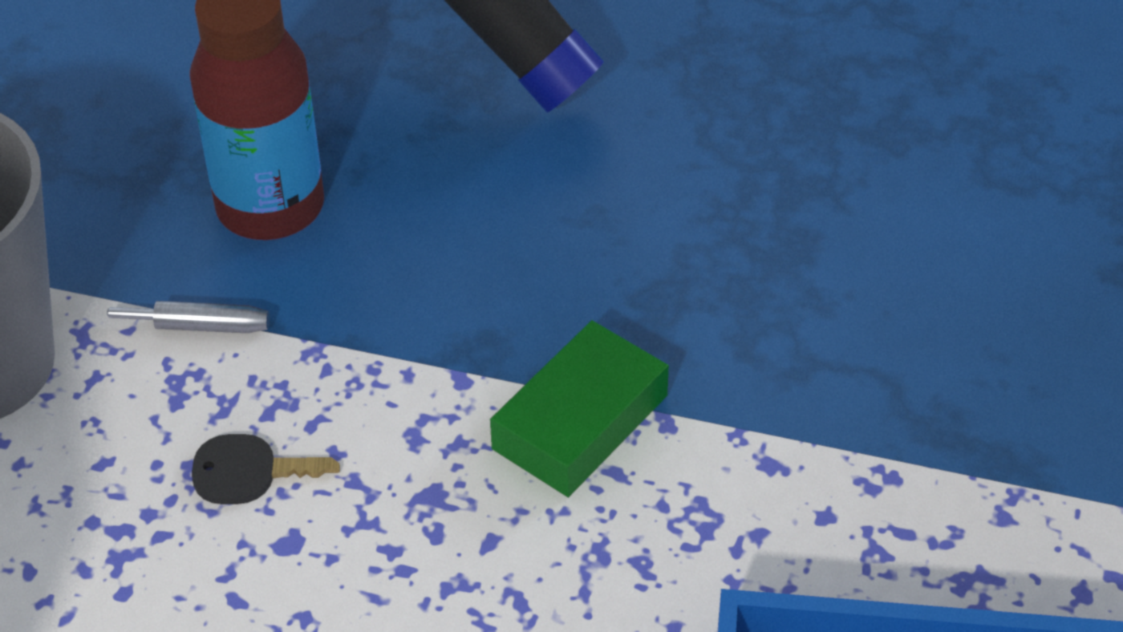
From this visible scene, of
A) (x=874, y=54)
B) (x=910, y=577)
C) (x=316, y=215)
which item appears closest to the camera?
(x=910, y=577)

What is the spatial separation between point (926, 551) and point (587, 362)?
133 mm

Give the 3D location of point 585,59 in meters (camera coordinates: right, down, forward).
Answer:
(0.009, -0.099, 0.824)

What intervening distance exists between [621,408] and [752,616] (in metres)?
0.10

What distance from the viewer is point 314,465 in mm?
734

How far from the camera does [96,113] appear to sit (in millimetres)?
856

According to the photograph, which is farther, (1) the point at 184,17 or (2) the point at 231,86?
(1) the point at 184,17

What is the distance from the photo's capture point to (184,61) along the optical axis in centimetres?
87.5

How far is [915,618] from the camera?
653 millimetres

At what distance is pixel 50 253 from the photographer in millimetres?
805

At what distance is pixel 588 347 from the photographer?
29.43 inches

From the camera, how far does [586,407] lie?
0.73 m

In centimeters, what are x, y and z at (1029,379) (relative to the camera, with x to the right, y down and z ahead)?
(16.7, 2.3, 76.0)

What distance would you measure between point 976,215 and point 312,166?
25.3 cm

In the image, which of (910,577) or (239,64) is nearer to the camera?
(910,577)

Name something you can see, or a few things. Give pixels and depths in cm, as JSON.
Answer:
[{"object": "bottle", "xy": [256, 119], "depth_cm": 76.2}, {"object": "plug", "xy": [199, 317], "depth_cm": 77.1}]

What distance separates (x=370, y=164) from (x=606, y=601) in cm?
22.3

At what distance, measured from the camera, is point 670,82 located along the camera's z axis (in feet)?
2.83
